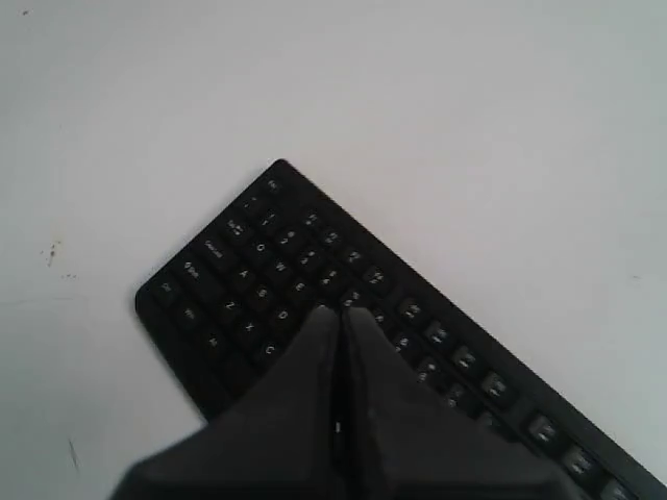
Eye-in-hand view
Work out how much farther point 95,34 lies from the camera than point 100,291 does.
4 inches.
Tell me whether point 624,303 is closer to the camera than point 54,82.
Yep.
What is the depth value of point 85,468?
12 inches.
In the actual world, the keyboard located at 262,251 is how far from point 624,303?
8 inches.
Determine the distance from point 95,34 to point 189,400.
13 inches.
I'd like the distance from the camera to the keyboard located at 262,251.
13 inches.
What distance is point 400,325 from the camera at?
11 inches.
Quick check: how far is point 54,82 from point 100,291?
8 inches.
